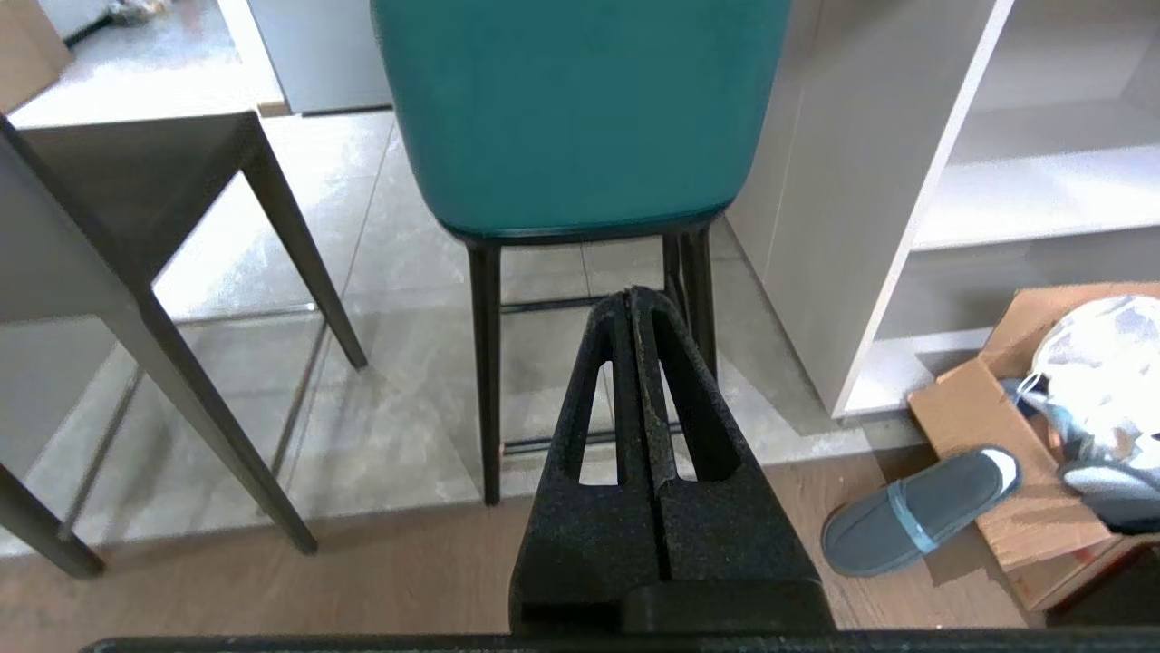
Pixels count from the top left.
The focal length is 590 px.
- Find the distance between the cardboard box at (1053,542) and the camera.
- roughly 721 millimetres
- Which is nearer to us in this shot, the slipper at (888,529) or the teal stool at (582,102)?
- the teal stool
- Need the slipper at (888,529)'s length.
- roughly 291 millimetres
